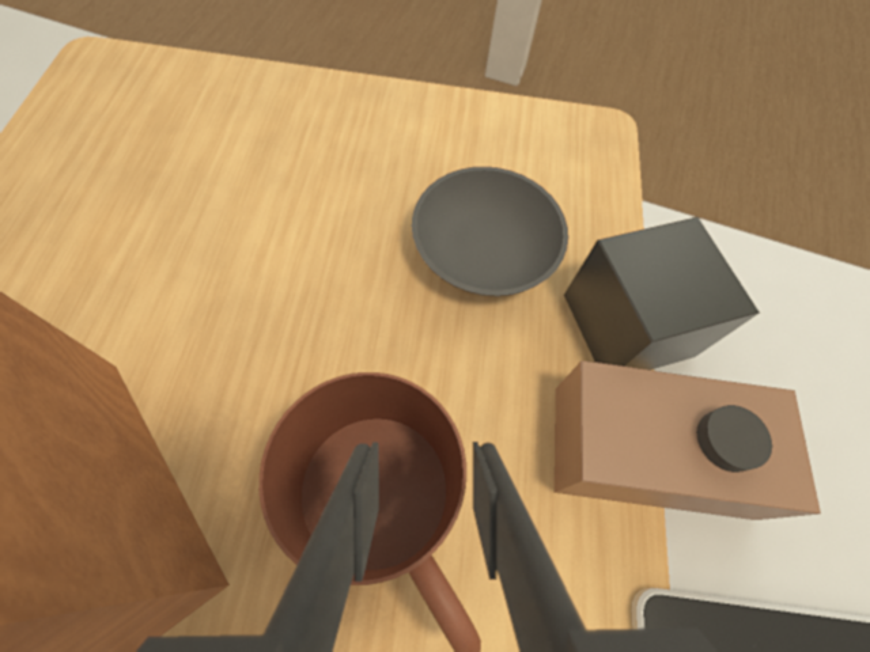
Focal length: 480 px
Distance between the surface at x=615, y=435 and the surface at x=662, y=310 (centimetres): 5.9 cm
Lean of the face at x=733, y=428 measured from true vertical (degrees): 90 deg
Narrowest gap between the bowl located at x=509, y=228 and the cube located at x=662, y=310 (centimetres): 1.0 cm
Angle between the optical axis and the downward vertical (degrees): 26 deg
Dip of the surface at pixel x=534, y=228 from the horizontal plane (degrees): 41 deg
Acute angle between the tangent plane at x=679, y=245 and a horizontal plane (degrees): 0 deg
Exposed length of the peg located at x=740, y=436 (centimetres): 0.9 cm
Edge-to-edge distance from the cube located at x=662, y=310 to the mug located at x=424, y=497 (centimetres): 9.3 cm
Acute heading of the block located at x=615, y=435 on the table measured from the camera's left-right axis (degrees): 7 deg
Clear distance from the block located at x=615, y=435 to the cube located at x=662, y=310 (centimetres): 0.6 cm
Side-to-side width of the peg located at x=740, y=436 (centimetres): 2.6 cm
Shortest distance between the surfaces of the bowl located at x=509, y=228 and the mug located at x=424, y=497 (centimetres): 6.9 cm
